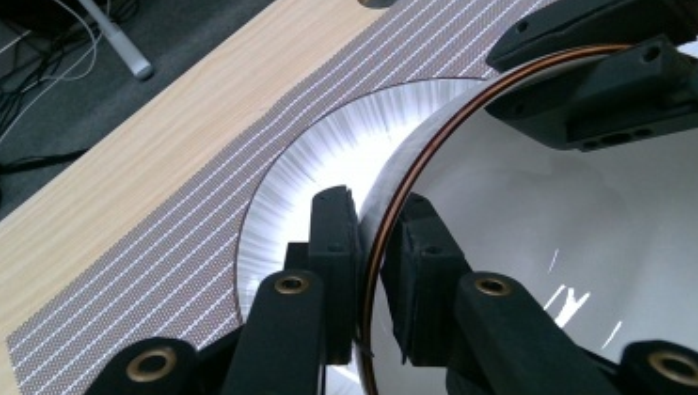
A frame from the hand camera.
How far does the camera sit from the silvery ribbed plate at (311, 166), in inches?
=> 9.0
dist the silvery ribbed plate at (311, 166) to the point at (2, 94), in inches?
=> 80.0
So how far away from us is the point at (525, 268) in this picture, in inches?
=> 6.0
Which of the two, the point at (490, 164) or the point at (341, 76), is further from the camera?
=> point at (341, 76)
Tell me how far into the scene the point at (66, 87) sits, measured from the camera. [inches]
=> 61.2
